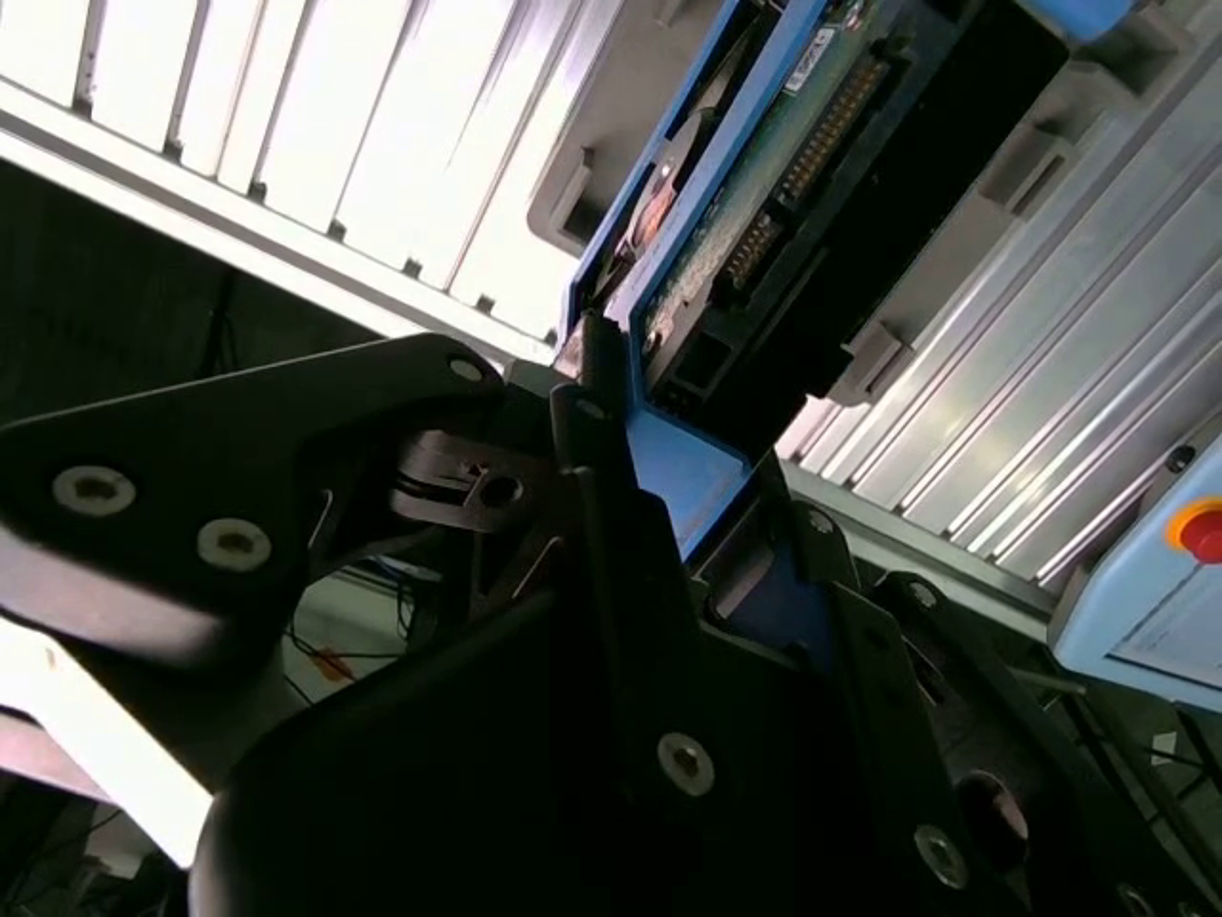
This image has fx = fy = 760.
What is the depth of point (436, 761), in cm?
6.2
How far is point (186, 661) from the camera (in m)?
0.07
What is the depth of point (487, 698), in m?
0.07
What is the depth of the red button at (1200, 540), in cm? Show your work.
Physical span ≈ 2.6 cm
Endpoints: (1200, 514), (1200, 562)
Span in the image = 562 - 514 = 48 px
Depth = focal length × physical span / span in the image = 760 × 2.6 / 48 = 41.2 cm
